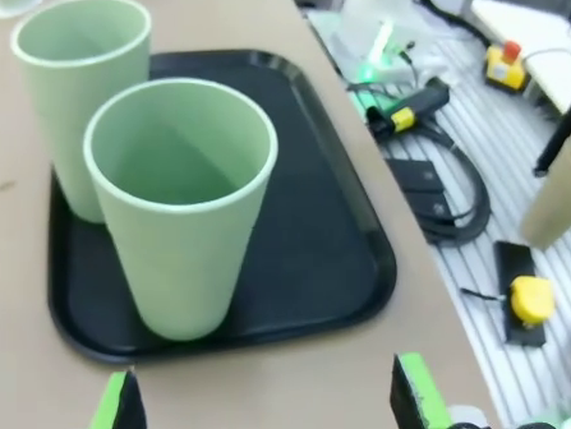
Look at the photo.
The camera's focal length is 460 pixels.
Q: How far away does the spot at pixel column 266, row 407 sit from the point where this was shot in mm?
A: Approximately 287 mm.
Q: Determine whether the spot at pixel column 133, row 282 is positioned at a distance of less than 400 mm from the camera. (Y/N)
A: Y.
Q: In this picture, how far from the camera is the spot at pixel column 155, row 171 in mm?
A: Approximately 258 mm.
